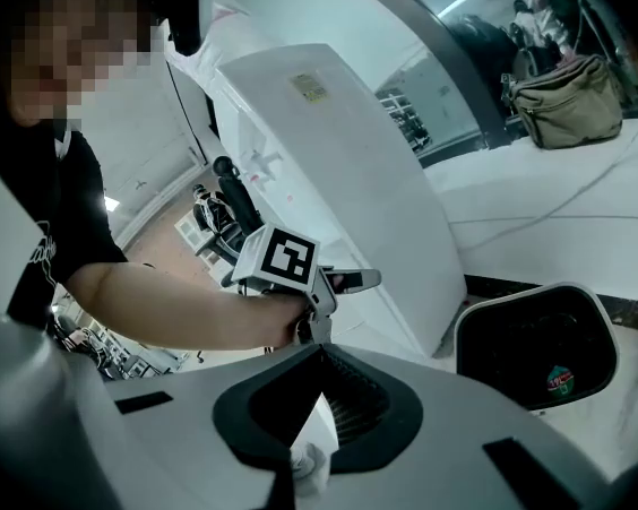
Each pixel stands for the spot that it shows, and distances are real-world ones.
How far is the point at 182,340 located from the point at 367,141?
1.327 feet

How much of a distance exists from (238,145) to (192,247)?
3.308 metres

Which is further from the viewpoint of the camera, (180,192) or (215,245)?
(180,192)

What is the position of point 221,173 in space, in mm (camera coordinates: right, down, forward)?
(-702, -587, 1074)

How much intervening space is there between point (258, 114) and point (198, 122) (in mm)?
3002

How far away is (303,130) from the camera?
236 mm

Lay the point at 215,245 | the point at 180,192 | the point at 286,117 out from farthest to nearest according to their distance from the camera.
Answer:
the point at 180,192 → the point at 215,245 → the point at 286,117

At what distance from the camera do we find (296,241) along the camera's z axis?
0.619 feet

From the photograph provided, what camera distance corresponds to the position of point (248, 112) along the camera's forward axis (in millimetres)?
214

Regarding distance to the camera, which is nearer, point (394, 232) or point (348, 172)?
point (348, 172)

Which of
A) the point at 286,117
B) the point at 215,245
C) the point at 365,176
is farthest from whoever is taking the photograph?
the point at 215,245

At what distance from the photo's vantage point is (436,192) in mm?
368

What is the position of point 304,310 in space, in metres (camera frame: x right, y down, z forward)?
(-0.016, 0.062, 0.186)

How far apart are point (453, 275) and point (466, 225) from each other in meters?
0.144

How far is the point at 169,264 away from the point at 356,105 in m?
3.889

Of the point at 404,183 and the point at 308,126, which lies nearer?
the point at 308,126

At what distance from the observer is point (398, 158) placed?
308 mm

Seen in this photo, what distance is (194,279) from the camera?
2.859 m

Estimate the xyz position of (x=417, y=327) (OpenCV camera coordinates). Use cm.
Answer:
(24.1, 17.6, 36.2)

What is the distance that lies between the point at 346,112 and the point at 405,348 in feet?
2.140

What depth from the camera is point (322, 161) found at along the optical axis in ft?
0.821

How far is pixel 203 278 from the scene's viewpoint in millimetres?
2909

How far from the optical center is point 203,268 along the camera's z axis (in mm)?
2911
